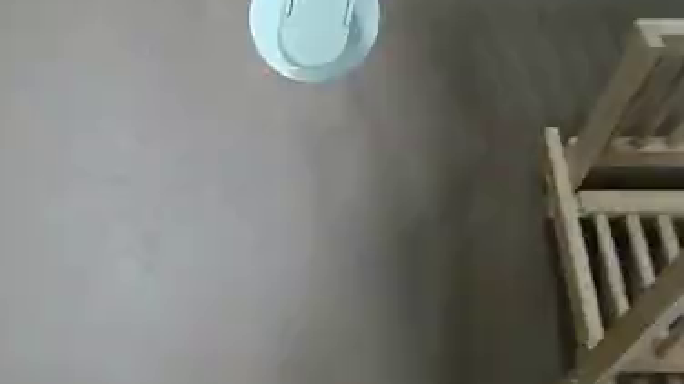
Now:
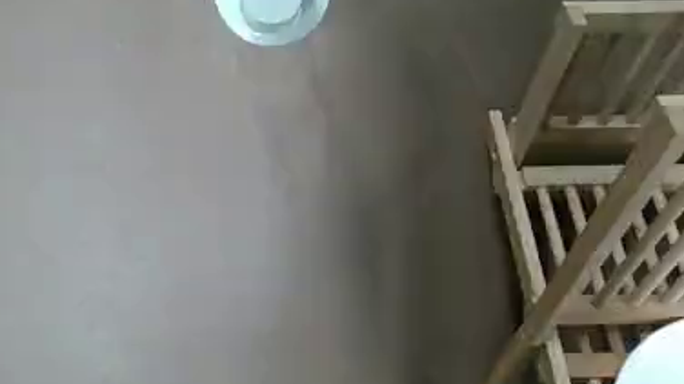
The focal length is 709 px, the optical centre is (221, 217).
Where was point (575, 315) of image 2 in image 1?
[635, 363]
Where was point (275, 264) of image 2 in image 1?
[310, 284]
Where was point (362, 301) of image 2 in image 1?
[401, 324]
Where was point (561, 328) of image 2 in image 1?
[618, 376]
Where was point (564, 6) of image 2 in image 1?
[637, 26]
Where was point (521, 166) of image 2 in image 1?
[578, 190]
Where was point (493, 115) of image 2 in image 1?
[550, 135]
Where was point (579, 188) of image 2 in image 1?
[642, 216]
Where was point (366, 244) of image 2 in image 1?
[407, 266]
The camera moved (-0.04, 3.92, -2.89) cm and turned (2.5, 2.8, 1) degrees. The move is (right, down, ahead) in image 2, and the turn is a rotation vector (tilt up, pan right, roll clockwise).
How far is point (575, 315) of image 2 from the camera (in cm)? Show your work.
Match in image 1: (635, 363)
Lens distortion: small
Corrected for the turn = (635, 363) rotated by (-2.5, -2.8, -1) degrees = (596, 384)
Shift in y = 384 - 315 = 69 px
Pixels from centre = 384 - 217 = 167 px
Depth = (focal length · move down - pixels from centre · move ahead) / shift = (709 · 3.92 - 167 · (-2.89)) / 69 = (2779.28 - (-482.63)) / 69 = 3261.91 / 69 = 47.3 cm
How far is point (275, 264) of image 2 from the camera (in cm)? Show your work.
Match in image 1: (310, 284)
Lens distortion: small
Corrected for the turn = (310, 284) rotated by (-2.5, -2.8, -1) degrees = (277, 314)
Shift in y = 314 - 264 = 50 px
Pixels from centre = 314 - 217 = 97 px
Depth = (focal length · move down - pixels from centre · move ahead) / shift = (709 · 3.92 - 97 · (-2.89)) / 50 = (2779.28 - (-280.33)) / 50 = 3059.61 / 50 = 61.2 cm
